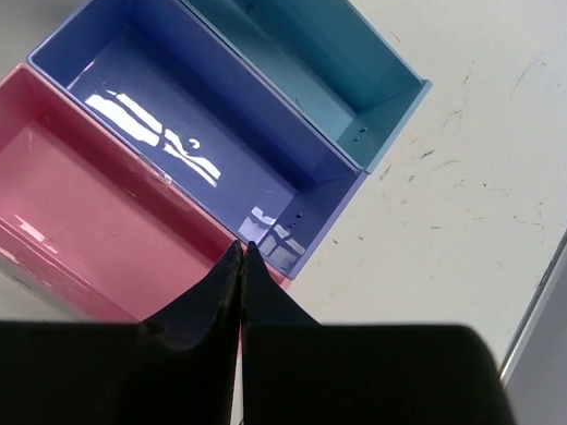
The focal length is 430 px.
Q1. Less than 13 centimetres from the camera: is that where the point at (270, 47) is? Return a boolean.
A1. false

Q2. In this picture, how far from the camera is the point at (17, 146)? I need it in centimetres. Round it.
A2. around 24 centimetres

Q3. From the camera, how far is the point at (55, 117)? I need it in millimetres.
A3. around 241 millimetres

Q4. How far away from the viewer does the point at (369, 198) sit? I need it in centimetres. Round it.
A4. around 33 centimetres

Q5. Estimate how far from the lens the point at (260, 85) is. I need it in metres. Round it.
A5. around 0.23 metres

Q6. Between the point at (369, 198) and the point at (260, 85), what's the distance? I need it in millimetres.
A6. around 141 millimetres

